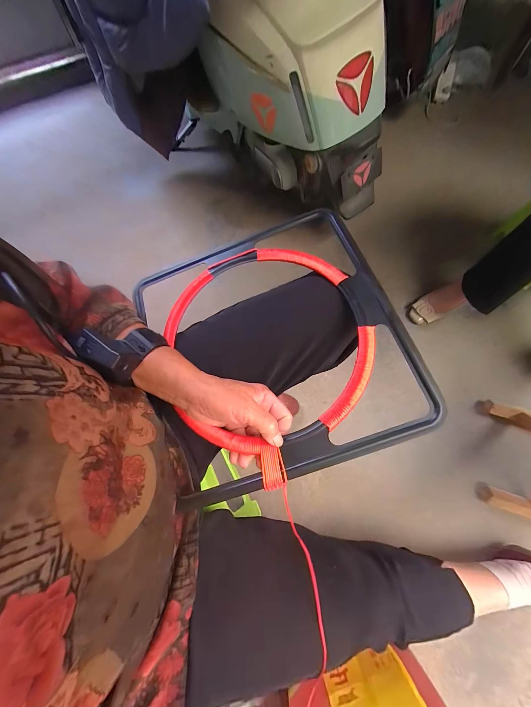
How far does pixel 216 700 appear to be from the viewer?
272 millimetres

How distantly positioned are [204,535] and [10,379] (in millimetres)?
340

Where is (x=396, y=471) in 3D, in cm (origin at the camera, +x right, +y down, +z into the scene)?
(34.4, 30.9, 65.1)

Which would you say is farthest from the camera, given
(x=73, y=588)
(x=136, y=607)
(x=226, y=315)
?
(x=226, y=315)

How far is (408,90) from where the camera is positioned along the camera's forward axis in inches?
43.25

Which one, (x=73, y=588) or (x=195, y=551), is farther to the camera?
(x=195, y=551)

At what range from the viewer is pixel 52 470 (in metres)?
0.162

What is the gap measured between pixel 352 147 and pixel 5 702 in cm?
94.1

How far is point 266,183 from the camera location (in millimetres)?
1079

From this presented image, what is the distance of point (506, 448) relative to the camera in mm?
659

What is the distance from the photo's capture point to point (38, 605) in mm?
138

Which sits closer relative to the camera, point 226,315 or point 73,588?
point 73,588

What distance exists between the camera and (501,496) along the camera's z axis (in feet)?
1.946

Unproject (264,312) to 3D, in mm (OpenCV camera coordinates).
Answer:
(-2, -58, 354)

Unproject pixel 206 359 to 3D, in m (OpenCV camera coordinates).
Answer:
(-0.085, 0.009, 0.352)

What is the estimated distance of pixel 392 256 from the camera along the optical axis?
0.934 m

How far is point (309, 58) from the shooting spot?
48.3 centimetres

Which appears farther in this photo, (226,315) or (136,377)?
(226,315)

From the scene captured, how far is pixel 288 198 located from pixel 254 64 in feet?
1.335

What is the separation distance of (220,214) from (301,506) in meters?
1.272

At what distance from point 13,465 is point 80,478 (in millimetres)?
42

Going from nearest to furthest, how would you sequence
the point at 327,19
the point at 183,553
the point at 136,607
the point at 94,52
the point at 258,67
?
the point at 136,607 < the point at 183,553 < the point at 327,19 < the point at 258,67 < the point at 94,52

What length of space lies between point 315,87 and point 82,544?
83.9 centimetres
